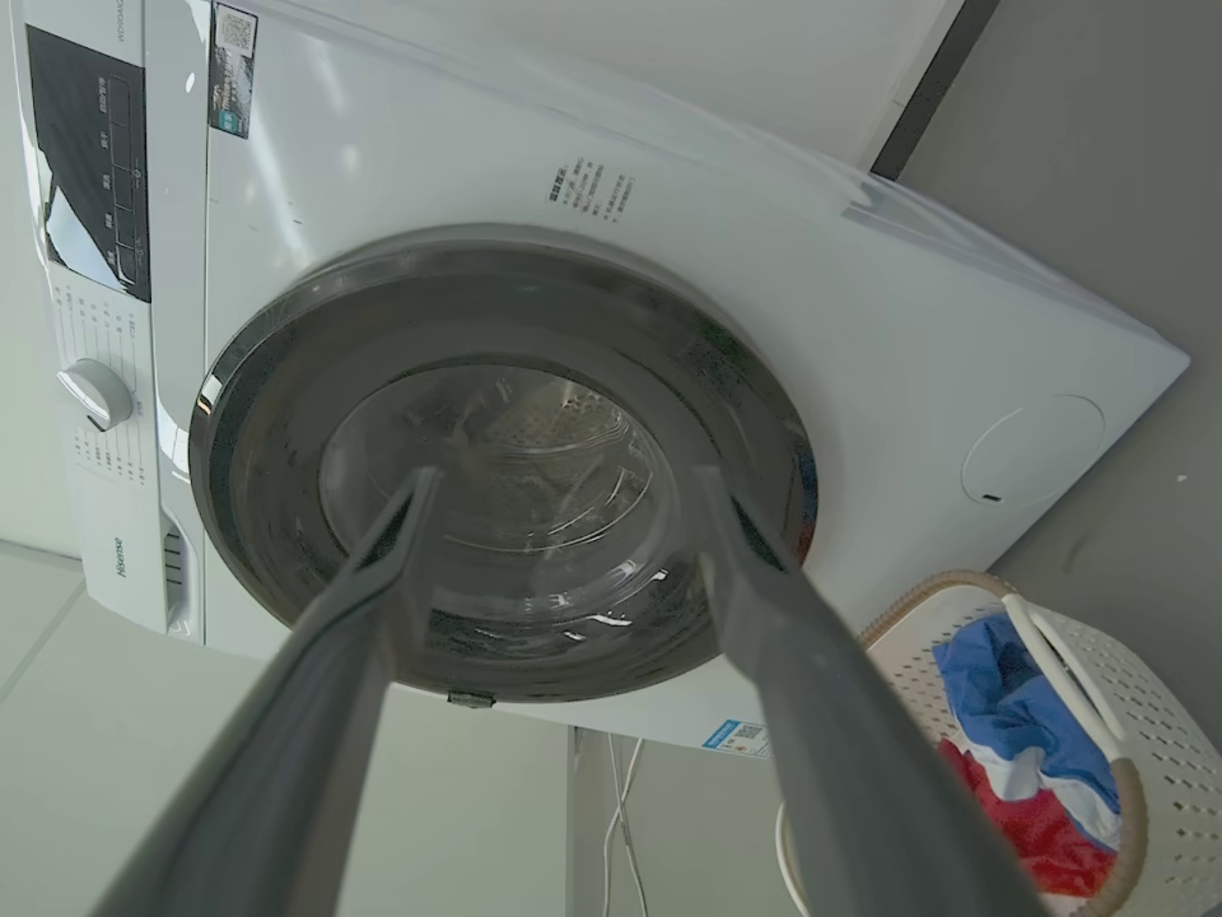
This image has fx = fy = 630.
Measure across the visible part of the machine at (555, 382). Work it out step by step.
Physical size ≈ 81.5 cm
Opposite edges: (41, 269), (1058, 494)
Size in pixels = √((1058 - 41)² + (494 - 269)²) = 1042 px
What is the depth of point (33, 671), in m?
1.45
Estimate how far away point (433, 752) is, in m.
1.40
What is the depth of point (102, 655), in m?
1.53
